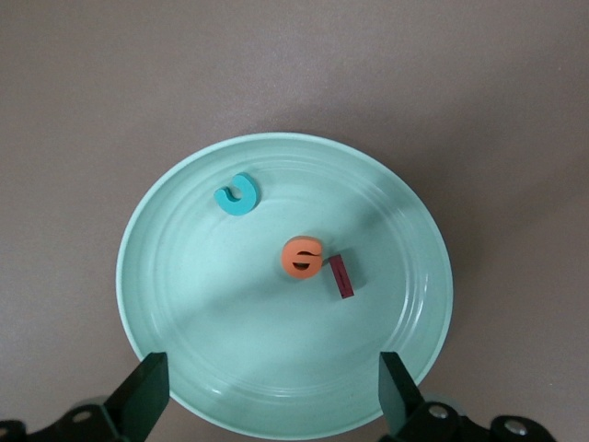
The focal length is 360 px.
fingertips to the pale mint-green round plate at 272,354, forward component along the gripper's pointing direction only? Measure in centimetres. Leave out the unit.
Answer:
7.2
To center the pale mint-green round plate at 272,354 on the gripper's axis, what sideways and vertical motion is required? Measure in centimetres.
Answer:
0.6 to the left, 3.1 down
